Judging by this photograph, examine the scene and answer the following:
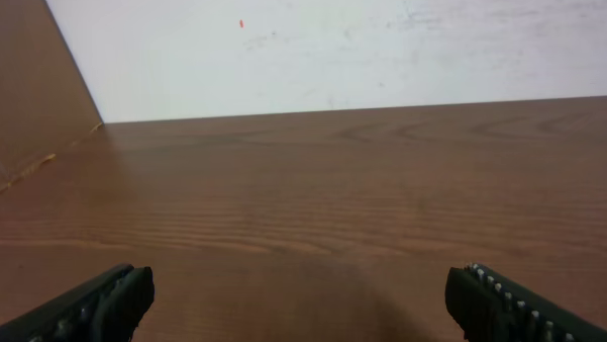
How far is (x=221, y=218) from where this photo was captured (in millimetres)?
383

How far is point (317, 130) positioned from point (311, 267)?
0.288 metres

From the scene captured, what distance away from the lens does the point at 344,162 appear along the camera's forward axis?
0.455 m

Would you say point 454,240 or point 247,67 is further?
point 247,67

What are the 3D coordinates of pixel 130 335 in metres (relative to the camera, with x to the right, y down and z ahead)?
(-0.045, 0.043, 0.086)

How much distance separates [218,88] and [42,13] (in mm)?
328

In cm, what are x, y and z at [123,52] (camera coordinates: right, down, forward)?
(-34.1, -22.5, 61.3)

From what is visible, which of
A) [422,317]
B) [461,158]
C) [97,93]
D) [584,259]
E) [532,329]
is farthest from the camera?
[97,93]

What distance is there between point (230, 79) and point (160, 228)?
330 millimetres

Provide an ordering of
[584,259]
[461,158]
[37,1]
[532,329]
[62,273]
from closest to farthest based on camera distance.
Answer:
[532,329], [584,259], [62,273], [461,158], [37,1]

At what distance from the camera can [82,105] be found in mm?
650

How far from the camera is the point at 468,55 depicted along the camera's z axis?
528mm

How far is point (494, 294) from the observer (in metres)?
0.076

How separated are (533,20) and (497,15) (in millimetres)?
54

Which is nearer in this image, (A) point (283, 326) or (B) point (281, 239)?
(A) point (283, 326)

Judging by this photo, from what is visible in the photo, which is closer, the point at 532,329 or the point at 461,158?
the point at 532,329

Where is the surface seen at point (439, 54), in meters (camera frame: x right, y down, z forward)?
(0.223, -0.191, 0.534)

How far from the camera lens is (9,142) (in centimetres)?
51.7

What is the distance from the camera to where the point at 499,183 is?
377mm

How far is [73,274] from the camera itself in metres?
0.334

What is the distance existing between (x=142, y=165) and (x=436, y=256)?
44.4 cm

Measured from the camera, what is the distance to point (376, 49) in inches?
21.40

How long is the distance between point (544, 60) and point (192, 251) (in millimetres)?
591
